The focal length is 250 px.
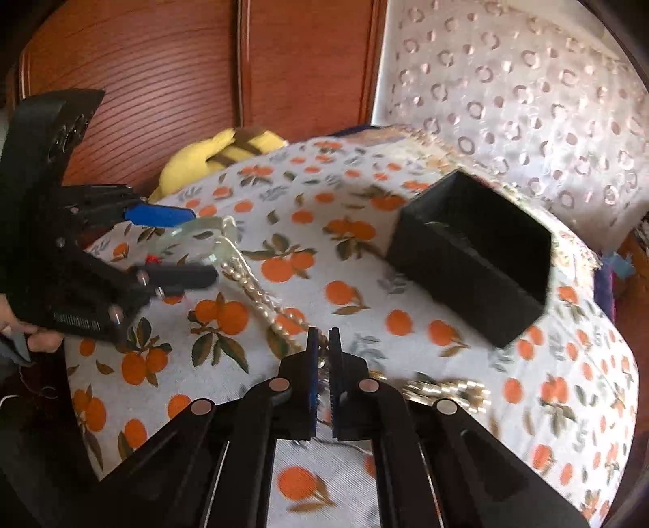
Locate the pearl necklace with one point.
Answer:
(252,284)

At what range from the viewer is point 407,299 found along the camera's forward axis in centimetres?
18.3

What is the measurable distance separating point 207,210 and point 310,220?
0.12m

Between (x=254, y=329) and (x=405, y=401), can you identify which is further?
(x=254, y=329)

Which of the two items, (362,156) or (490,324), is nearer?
(490,324)

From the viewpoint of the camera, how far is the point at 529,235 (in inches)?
7.27

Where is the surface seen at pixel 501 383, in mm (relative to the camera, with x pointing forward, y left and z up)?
(136, -131, -80)

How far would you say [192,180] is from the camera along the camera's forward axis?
1.330 feet

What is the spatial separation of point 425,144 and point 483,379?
126.1 cm

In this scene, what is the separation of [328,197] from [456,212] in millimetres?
143

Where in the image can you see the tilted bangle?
(191, 230)

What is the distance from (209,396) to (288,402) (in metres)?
0.09

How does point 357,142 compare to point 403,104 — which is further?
point 403,104

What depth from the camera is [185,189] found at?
10.79 inches

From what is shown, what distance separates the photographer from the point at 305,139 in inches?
38.16

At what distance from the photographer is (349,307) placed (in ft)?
0.58

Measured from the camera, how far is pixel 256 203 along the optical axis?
0.835 ft

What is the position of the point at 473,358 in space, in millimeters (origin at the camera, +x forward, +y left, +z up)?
(151, -109, -61)

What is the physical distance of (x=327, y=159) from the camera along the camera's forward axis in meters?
0.33
